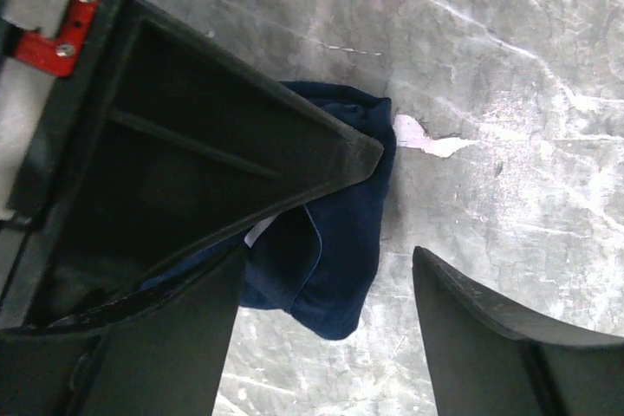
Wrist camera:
fingertips to the navy cloth at <315, 253> - 1 centimeter.
